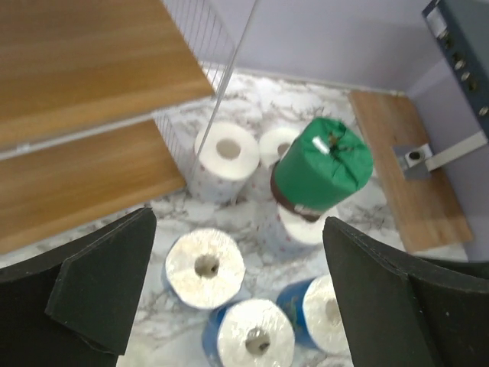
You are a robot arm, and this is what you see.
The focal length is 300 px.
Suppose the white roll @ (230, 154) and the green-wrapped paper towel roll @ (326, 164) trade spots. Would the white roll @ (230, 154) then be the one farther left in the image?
No
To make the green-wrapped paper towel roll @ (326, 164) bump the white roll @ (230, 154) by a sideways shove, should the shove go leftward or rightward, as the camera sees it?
Leftward
